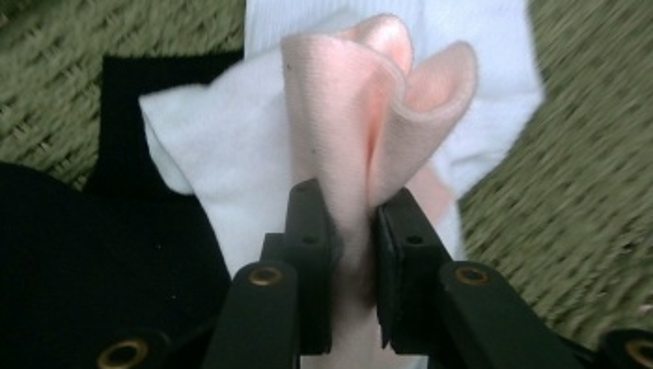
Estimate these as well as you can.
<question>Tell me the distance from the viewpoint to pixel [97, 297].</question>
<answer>Maybe 14 centimeters.</answer>
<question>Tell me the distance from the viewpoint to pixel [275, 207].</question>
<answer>Maybe 14 centimeters.</answer>
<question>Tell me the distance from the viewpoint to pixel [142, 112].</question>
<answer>Maybe 14 centimeters.</answer>
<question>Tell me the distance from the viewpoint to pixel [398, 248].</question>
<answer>Maybe 8 centimeters.</answer>
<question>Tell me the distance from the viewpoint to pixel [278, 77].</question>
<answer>Maybe 14 centimeters.</answer>
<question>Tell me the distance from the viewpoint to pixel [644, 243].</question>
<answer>Maybe 19 centimeters.</answer>
